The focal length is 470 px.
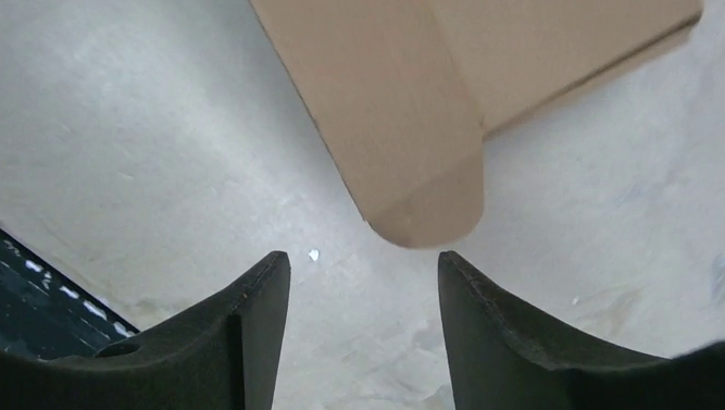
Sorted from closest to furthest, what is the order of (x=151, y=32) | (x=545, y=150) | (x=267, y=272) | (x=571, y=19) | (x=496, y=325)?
(x=496, y=325)
(x=267, y=272)
(x=571, y=19)
(x=151, y=32)
(x=545, y=150)

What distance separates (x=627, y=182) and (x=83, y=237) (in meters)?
0.272

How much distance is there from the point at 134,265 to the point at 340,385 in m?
0.128

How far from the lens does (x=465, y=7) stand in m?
0.146

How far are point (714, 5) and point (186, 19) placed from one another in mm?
234

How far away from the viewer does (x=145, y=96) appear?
0.212m

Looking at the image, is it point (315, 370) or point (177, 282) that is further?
point (315, 370)

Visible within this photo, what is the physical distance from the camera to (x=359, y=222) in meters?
0.235

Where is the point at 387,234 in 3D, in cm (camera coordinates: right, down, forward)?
(0.8, 1.0, 15.4)

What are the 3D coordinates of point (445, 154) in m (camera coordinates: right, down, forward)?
(0.026, -0.016, 0.151)

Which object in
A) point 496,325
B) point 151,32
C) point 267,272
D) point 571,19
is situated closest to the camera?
point 496,325

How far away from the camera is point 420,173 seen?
149 mm

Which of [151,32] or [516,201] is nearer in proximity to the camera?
[151,32]

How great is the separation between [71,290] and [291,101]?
0.149 meters

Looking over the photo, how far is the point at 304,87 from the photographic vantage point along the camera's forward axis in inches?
5.10

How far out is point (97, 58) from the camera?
0.206 metres

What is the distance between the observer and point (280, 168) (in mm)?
225

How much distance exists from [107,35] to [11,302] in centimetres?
14.5

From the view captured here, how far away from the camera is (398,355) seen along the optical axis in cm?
26.1

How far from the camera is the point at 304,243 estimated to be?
0.780 feet

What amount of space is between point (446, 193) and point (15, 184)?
20.2cm

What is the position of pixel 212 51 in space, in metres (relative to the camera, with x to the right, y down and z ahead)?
(-0.066, -0.067, 0.207)

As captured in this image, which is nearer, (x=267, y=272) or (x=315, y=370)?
(x=267, y=272)
